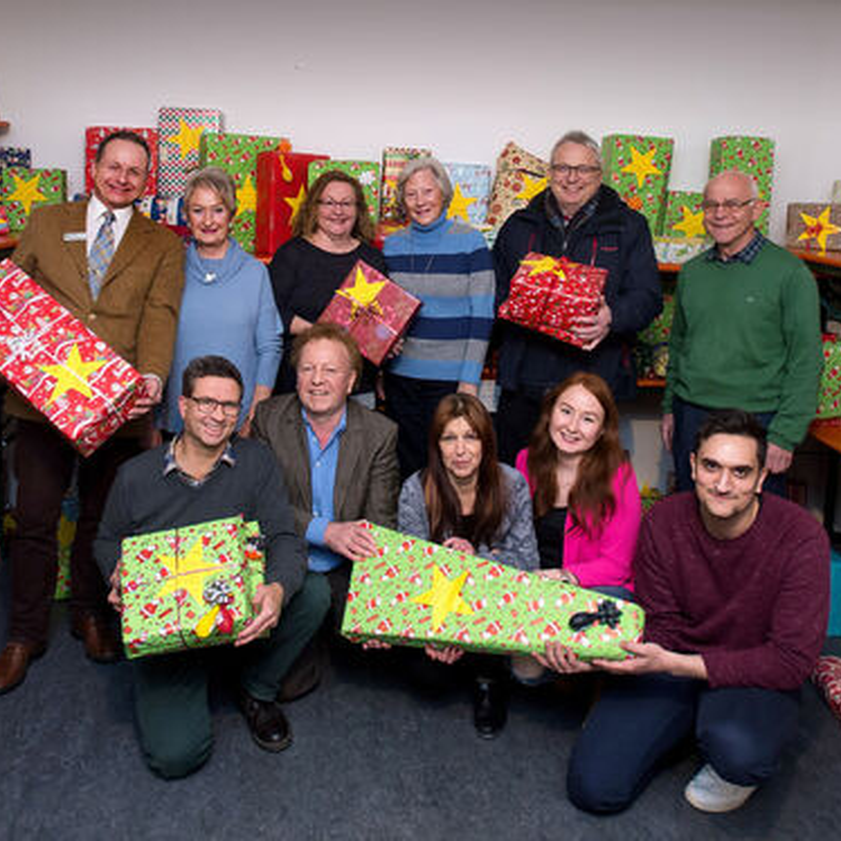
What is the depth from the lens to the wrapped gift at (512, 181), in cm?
442.2
